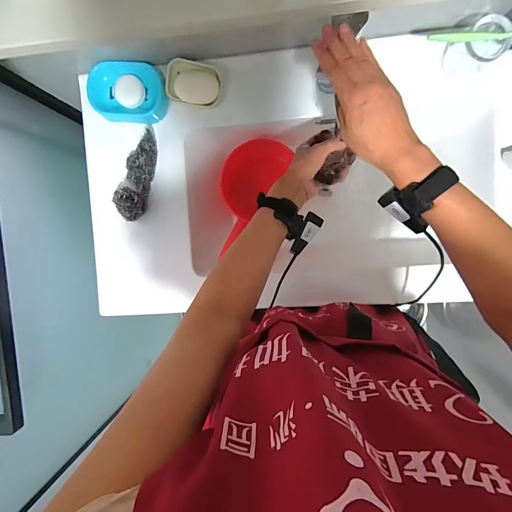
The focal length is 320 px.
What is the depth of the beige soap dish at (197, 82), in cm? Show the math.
Opposite edges: (165, 82), (221, 82)
Actual span ≈ 11.0 cm
Span in the image = 221 − 165 = 56 px
Depth = focal length × actual span ÷ span in the image = 320 × 11.0 ÷ 56 = 62.9 cm
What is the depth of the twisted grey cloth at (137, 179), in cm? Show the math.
Opposite edges: (149, 125), (126, 221)
Actual span ≈ 19.7 cm
Span in the image = √((149 − 126)² + (221 − 125)²) = 99 px
Depth = focal length × actual span ÷ span in the image = 320 × 19.7 ÷ 99 = 63.7 cm
